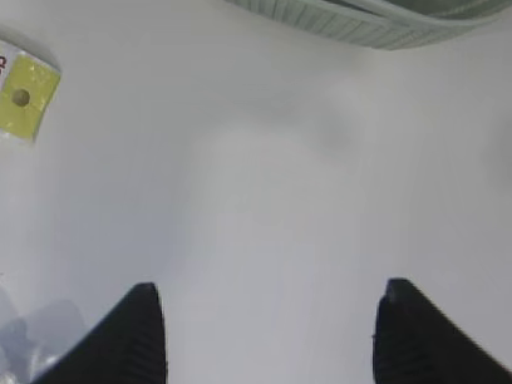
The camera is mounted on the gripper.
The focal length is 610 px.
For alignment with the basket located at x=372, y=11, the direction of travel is right.
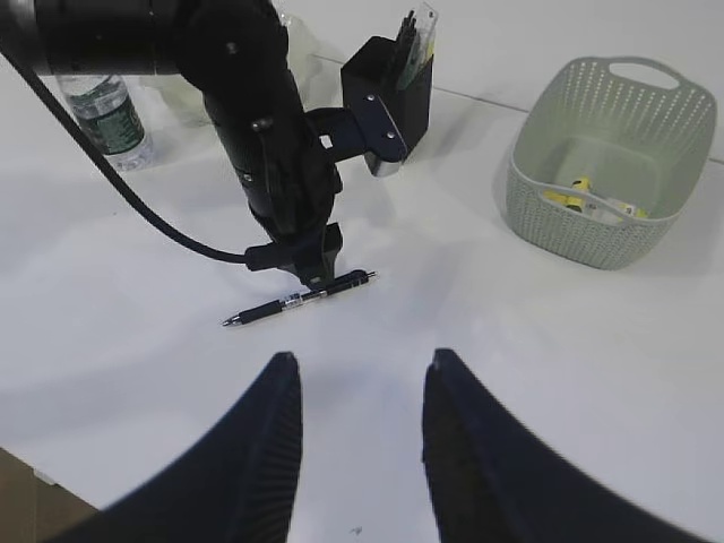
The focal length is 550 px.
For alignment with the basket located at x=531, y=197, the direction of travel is right.
